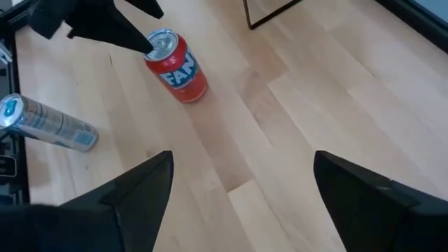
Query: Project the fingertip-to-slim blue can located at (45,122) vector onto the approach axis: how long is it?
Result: around 214 millimetres
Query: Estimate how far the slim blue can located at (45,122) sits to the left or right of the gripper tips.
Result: left by 269 millimetres
